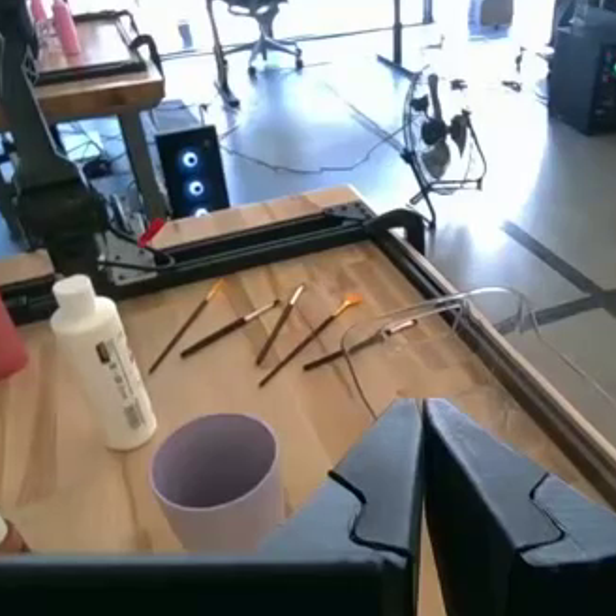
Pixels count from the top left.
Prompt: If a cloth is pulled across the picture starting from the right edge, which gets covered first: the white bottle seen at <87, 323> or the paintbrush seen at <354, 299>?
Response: the paintbrush

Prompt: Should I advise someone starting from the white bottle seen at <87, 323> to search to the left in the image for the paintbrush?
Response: no

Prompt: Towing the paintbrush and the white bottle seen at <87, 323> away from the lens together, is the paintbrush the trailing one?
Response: no

